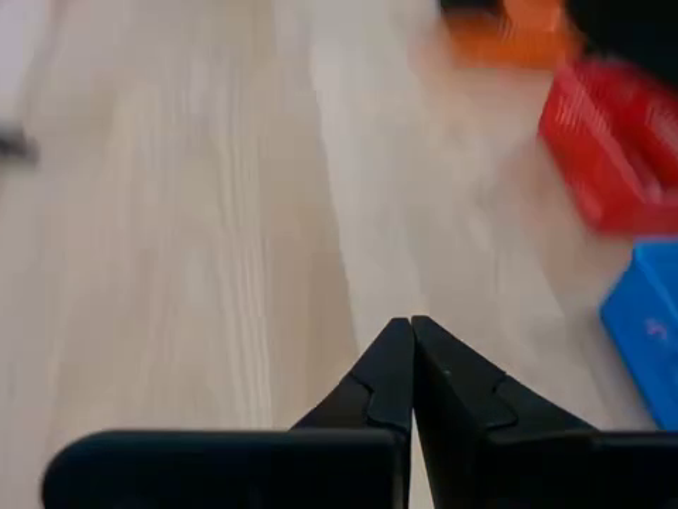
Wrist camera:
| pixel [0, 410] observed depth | 19.6 cm |
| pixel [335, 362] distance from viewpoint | 23.7 cm |
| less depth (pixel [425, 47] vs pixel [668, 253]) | pixel [668, 253] |
